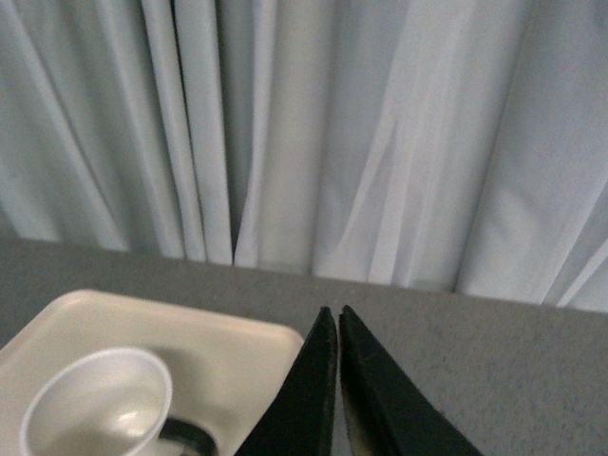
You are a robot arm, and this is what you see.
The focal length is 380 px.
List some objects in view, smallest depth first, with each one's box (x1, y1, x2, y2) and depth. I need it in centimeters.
- black curved object: [160, 417, 218, 456], 25.8 cm
- white cup: [19, 348, 215, 456], 32.0 cm
- beige plastic tray: [0, 291, 303, 456], 39.2 cm
- white curtain: [0, 0, 608, 311], 39.5 cm

